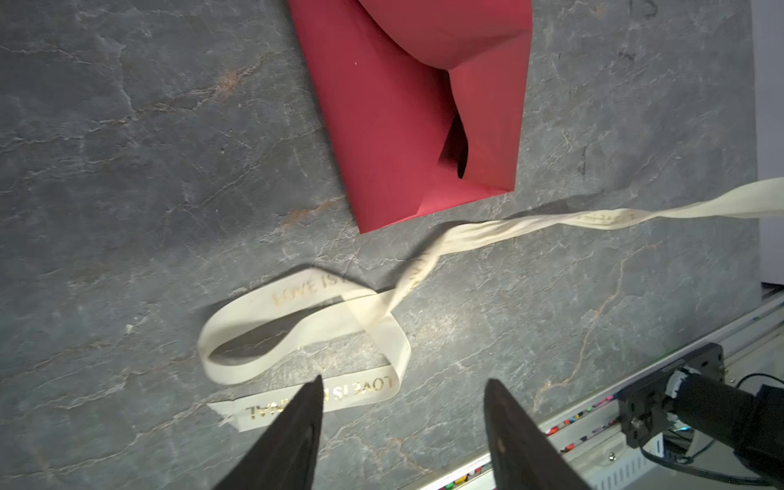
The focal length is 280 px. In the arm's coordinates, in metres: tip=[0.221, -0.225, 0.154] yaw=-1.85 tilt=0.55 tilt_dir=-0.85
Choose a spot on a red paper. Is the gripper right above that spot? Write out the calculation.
Red paper: pixel (388, 97)
Going straight down, the gripper lands at: (339, 305)
Gap right in the image ~ 0.026 m
Gap up in the image ~ 0.142 m
Image right, in the arm's axes = (cos(yaw), sin(yaw)) = (cos(-1.85), sin(-1.85)) = (-0.276, -0.961)
Image up, in the arm's axes = (-sin(yaw), cos(yaw)) = (0.961, -0.276)
Move = gap right * image right + gap up * image up = 0.026 * (-0.276, -0.961) + 0.142 * (0.961, -0.276) = (0.129, -0.064) m
Target = tip + move = (0.221, -0.225) + (0.129, -0.064) = (0.350, -0.289) m
Length of the move = sqrt(0.129**2 + (-0.064)**2) = 0.144 m
Lined up (within 0.02 m)? 0.144 >= 0.02, so no
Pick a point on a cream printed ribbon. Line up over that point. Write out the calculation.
Cream printed ribbon: pixel (360, 313)
Going straight down, the gripper lands at: (339, 305)
Gap right in the image ~ 0.017 m
Gap up in the image ~ -0.009 m
Image right, in the arm's axes = (cos(yaw), sin(yaw)) = (cos(-1.85), sin(-1.85)) = (-0.276, -0.961)
Image up, in the arm's axes = (-sin(yaw), cos(yaw)) = (0.961, -0.276)
Move = gap right * image right + gap up * image up = 0.017 * (-0.276, -0.961) + (-0.009) * (0.961, -0.276) = (-0.013, -0.014) m
Target = tip + move = (0.221, -0.225) + (-0.013, -0.014) = (0.208, -0.239) m
Length of the move = sqrt((-0.013)**2 + (-0.014)**2) = 0.019 m
Lined up before the move (within 0.02 m)? 0.019 < 0.02, so yes
